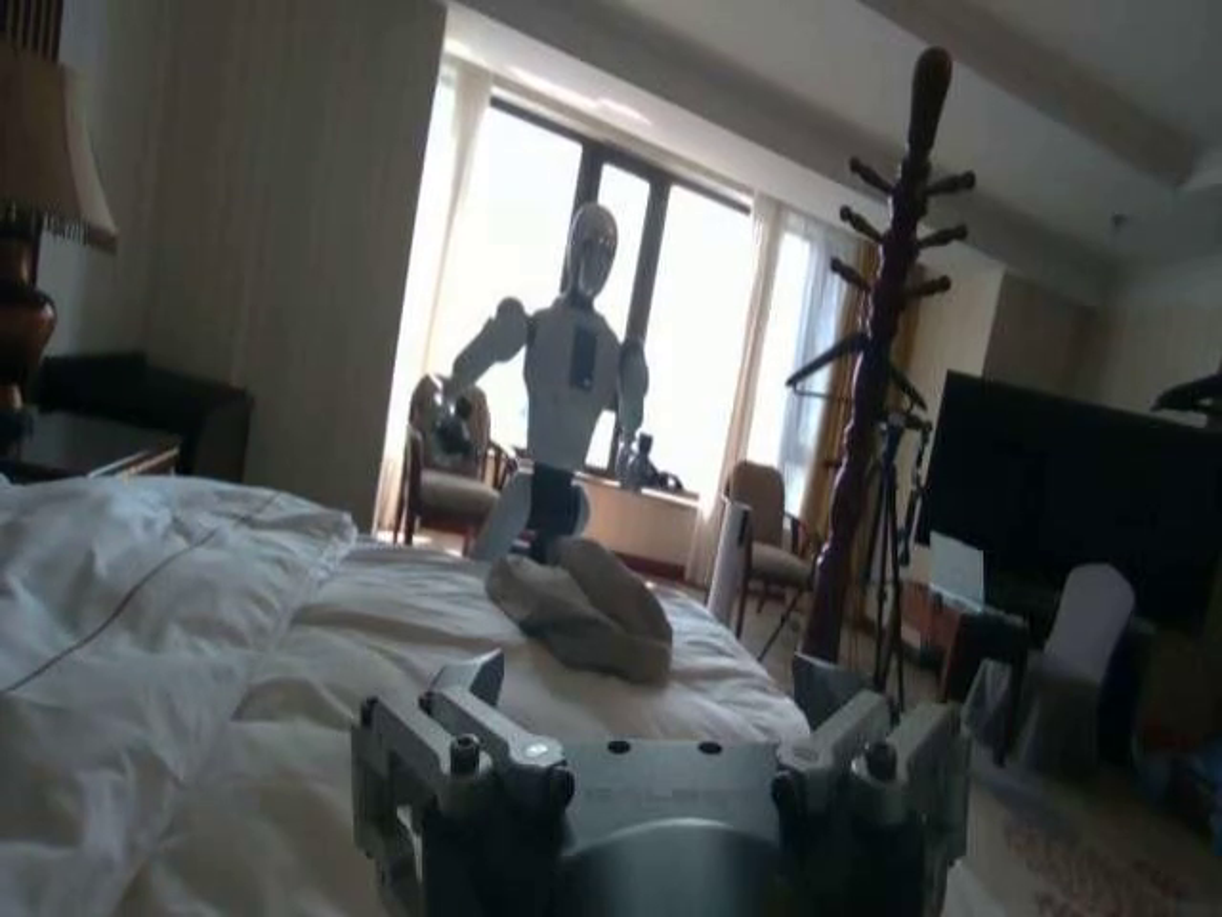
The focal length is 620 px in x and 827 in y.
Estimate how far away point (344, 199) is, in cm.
314.4
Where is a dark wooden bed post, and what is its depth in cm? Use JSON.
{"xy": [909, 195], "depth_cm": 151.0}
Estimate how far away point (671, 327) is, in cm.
496.4
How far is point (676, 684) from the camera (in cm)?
128.4
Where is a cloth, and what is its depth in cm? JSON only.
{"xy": [587, 606], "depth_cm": 134.6}
